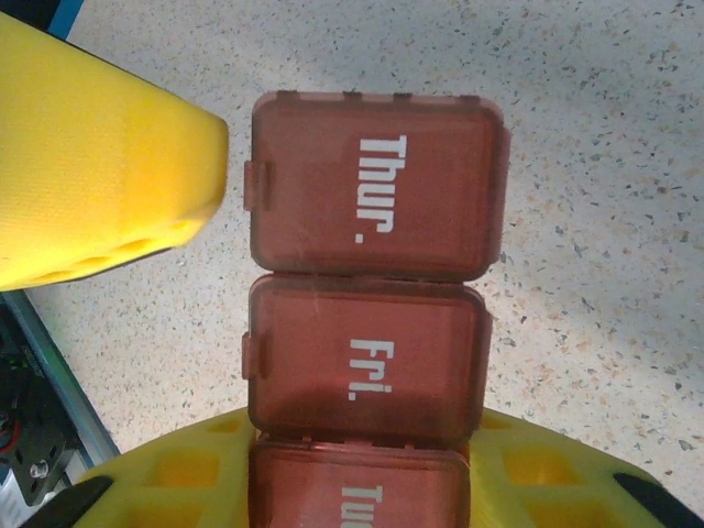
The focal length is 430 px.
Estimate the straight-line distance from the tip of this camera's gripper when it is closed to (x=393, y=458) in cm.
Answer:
2.4

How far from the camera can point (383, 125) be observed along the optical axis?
0.211 ft

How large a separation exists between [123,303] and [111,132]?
296mm

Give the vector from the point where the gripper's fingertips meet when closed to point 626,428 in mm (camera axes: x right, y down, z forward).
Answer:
(105, 28, 73)

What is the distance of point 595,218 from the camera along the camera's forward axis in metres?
0.183

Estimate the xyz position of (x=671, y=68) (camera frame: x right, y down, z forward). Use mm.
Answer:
(133, -84, 178)

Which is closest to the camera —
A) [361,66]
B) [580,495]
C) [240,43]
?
[580,495]

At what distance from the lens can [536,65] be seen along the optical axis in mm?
207

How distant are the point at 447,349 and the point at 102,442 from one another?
1.132 feet

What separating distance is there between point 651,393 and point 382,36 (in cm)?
22.9

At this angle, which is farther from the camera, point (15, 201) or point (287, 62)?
point (287, 62)

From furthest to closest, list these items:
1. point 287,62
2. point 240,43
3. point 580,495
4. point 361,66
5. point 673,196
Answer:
point 240,43 → point 287,62 → point 361,66 → point 673,196 → point 580,495

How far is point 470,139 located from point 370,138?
15 millimetres

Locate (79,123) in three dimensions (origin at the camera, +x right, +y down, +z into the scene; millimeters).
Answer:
(-47, -25, 74)

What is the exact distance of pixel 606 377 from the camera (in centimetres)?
17.2

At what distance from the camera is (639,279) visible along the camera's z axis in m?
0.172

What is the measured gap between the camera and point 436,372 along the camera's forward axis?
6.9cm

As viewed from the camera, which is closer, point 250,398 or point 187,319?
point 250,398

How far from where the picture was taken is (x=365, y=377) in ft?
0.229

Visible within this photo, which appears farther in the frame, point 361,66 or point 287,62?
point 287,62

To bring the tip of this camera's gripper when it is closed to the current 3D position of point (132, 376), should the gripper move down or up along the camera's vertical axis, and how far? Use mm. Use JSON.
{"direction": "down", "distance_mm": 45}

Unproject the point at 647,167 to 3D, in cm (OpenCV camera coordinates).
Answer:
(12.2, -4.2, 17.7)

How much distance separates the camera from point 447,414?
2.74 inches

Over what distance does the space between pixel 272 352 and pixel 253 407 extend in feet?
0.035

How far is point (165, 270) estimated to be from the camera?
315mm

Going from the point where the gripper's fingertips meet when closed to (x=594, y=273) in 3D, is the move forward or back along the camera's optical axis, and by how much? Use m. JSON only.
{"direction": "forward", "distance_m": 0.087}
